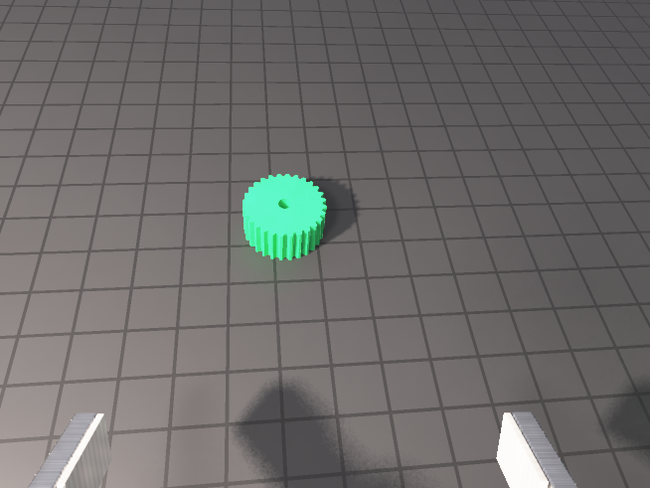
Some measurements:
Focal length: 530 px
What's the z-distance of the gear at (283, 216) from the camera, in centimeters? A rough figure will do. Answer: around 24 cm
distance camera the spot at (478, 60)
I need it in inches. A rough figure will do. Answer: around 14 in
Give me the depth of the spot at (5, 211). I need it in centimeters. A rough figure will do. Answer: around 25 cm
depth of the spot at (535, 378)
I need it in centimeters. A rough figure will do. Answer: around 22 cm
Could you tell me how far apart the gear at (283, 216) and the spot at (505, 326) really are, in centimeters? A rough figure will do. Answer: around 11 cm
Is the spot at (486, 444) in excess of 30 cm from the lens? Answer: no
